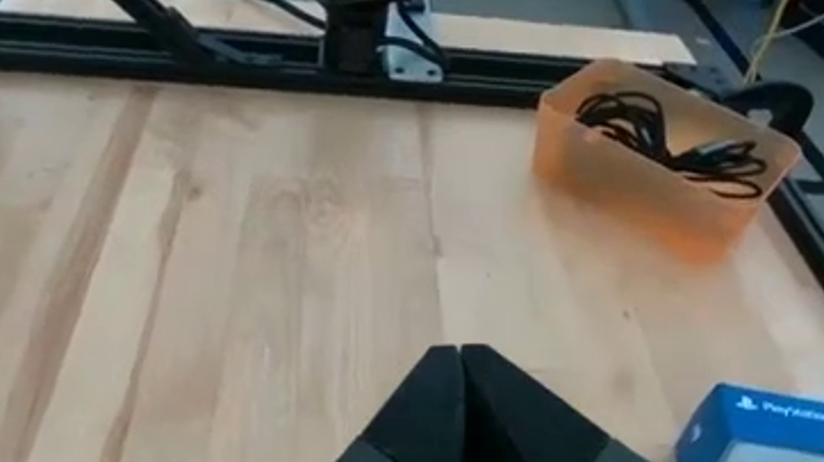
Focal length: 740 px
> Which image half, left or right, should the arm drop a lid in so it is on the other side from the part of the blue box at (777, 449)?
left
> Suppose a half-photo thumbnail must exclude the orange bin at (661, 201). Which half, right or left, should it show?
left
